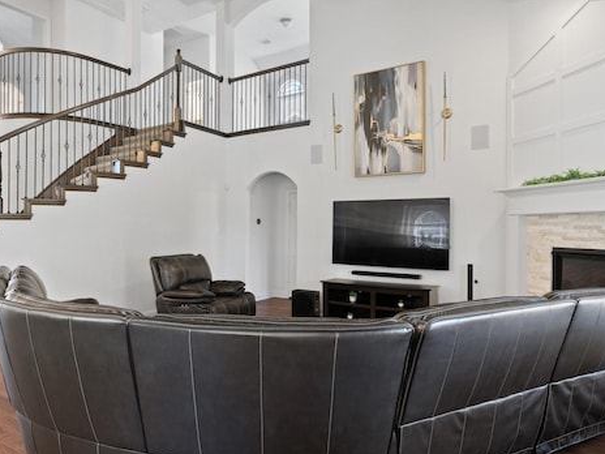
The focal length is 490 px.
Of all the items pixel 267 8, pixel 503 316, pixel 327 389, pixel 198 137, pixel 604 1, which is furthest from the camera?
pixel 267 8

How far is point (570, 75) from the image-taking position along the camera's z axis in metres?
4.73

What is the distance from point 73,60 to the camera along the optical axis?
7.47 meters

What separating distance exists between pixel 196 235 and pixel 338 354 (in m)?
5.88

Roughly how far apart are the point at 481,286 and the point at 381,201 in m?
1.61

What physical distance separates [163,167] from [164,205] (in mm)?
528

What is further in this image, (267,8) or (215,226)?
(267,8)

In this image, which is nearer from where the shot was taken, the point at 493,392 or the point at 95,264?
the point at 493,392

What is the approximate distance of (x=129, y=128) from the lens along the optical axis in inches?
290

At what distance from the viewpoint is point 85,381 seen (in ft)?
6.00

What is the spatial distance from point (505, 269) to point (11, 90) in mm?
7562

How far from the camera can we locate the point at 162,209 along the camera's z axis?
21.9 ft

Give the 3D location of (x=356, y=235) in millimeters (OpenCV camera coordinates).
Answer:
(715, 114, 6640)

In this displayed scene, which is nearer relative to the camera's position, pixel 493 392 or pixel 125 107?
pixel 493 392

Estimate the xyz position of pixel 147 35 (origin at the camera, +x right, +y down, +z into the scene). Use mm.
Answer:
(-3094, -3815, 9544)

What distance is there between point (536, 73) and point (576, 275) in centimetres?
208

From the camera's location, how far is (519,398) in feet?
7.79

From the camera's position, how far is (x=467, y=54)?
232 inches

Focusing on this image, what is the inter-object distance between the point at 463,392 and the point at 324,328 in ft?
2.51

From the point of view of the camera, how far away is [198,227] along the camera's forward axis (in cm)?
732

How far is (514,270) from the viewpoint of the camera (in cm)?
534

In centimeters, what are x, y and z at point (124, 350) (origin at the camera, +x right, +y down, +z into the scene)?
(-65, 45, 173)

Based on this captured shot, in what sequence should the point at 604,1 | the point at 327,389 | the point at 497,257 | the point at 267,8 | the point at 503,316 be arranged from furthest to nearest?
the point at 267,8
the point at 497,257
the point at 604,1
the point at 503,316
the point at 327,389
